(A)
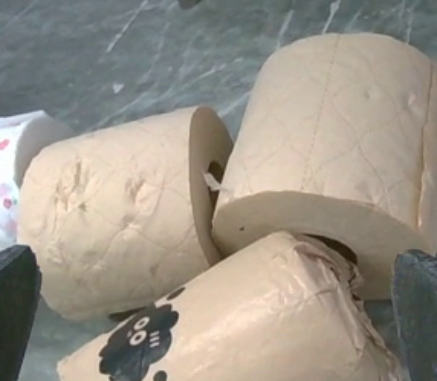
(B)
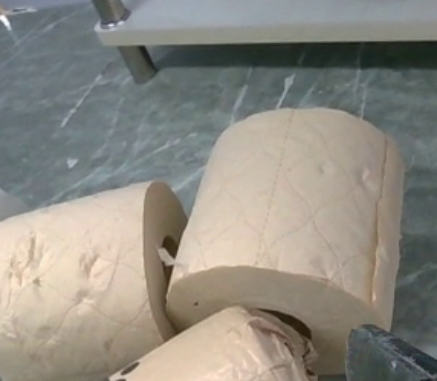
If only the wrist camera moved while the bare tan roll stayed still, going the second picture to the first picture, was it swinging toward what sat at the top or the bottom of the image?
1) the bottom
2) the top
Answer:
1
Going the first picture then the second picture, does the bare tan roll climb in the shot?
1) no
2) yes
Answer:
1
